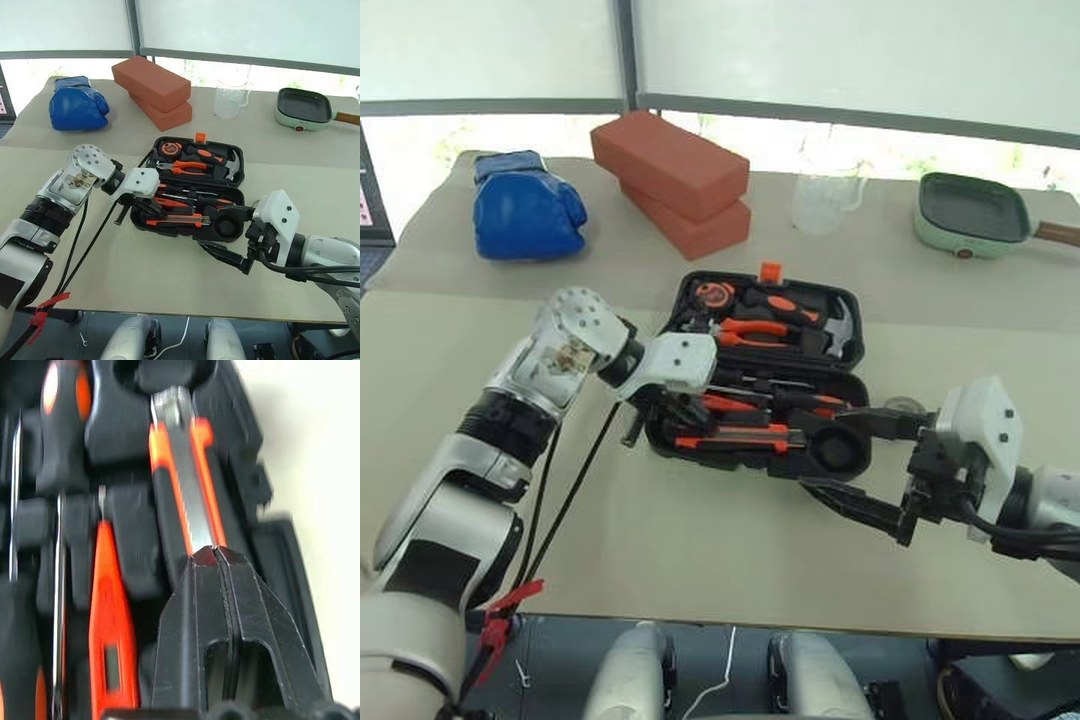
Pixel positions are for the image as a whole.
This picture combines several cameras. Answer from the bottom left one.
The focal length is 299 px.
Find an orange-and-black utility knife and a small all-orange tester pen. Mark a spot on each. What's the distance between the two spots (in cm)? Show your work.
Orange-and-black utility knife: at (183, 495), depth ≈ 12.2 cm
Small all-orange tester pen: at (110, 622), depth ≈ 11.2 cm
Difference across the image ≈ 5.7 cm
Depth difference = 12.2 − 11.2 = 1.0 cm
Total distance = √(difference across the image² + depth difference²) = √(5.7² + 1.0²) = 5.8 cm
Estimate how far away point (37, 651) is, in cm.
11.4
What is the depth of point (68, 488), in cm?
13.7
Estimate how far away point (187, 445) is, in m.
0.131
